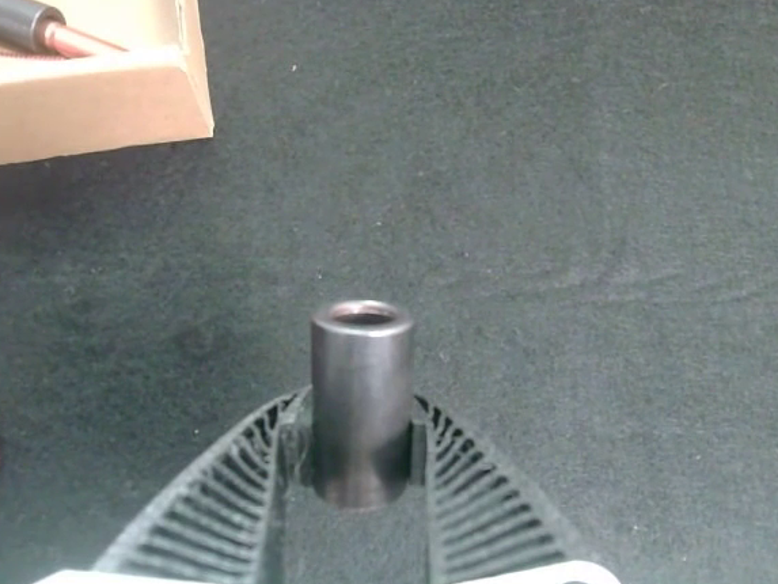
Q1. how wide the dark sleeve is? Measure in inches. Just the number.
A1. 0.7

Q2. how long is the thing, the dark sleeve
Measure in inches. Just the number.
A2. 1.6

